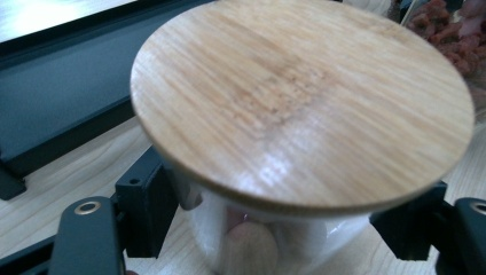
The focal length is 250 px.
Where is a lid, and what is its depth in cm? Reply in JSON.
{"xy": [304, 103], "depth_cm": 4.4}
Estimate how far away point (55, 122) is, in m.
0.136
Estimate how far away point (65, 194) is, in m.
0.126
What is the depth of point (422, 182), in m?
0.035
